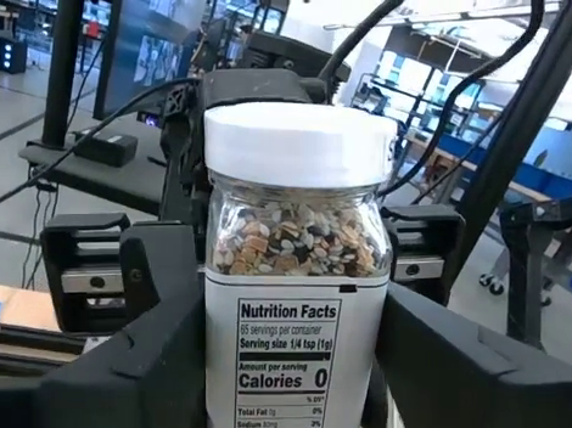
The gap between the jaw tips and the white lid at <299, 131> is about 0.051 m.
